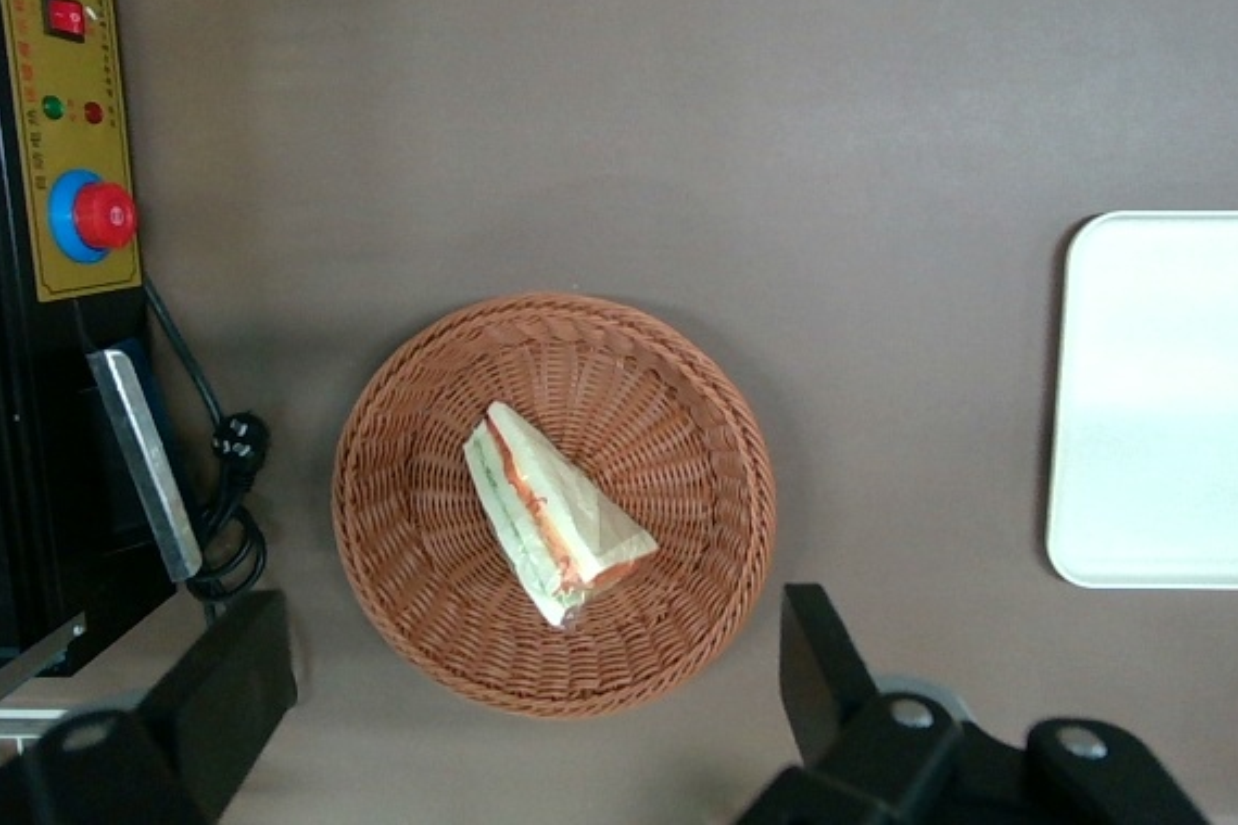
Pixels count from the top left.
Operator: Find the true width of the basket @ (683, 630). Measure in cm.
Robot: 29.1 cm.
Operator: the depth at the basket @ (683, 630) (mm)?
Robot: 583 mm.
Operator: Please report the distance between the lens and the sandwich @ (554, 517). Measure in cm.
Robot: 51.2 cm.
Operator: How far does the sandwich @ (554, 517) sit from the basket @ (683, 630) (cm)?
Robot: 14.4 cm.
